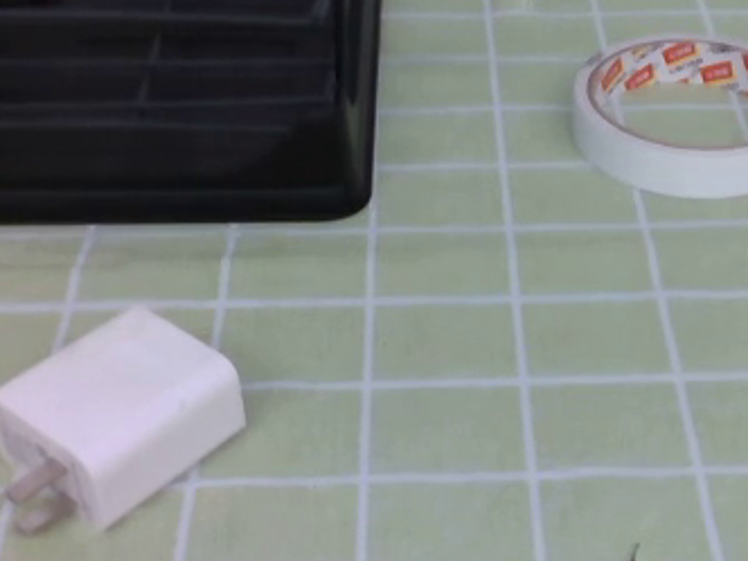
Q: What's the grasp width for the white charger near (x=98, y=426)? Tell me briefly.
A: The width across the white charger near (x=98, y=426) works out to 2.5 inches.
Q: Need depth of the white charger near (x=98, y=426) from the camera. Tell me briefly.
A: In camera coordinates, the white charger near (x=98, y=426) has a depth of 14.3 inches.
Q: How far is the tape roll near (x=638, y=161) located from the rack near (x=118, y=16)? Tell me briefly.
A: The estimated distance from the rack near (x=118, y=16) to the tape roll near (x=638, y=161) is 7.4 inches.
